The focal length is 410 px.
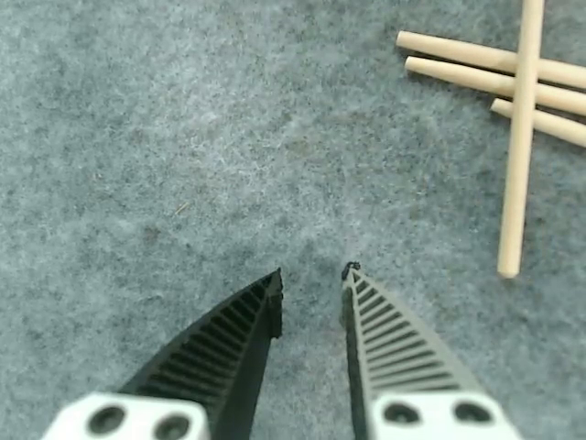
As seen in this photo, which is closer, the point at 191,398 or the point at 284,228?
the point at 191,398

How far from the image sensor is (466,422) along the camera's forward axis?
0.217ft

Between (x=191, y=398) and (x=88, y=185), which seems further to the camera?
(x=88, y=185)

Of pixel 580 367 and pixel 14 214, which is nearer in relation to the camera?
pixel 580 367

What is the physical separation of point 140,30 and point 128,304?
93 mm

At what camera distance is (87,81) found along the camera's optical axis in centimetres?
14.3

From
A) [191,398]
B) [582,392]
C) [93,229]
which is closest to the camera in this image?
[191,398]

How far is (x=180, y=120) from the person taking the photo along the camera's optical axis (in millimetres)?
138

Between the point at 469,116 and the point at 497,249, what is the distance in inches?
1.62

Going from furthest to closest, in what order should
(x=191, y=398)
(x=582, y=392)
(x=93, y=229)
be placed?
1. (x=93, y=229)
2. (x=582, y=392)
3. (x=191, y=398)

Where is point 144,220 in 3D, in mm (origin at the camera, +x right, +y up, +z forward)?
(-49, 0, 137)

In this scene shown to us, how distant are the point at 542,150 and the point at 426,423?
0.096 meters

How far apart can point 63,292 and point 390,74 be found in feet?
0.419

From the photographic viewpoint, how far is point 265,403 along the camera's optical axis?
129 mm

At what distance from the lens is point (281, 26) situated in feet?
0.449

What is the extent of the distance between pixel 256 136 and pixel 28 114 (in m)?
0.081

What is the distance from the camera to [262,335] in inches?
4.26

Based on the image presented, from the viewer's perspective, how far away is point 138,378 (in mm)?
82

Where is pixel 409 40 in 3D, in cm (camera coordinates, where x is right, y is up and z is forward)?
(3.7, 5.6, 13.0)

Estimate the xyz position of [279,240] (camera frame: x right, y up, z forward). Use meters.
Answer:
(-0.004, -0.007, 0.131)

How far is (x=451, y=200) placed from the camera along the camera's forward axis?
0.414 ft

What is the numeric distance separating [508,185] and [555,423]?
7.0 cm

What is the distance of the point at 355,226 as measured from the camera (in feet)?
0.424
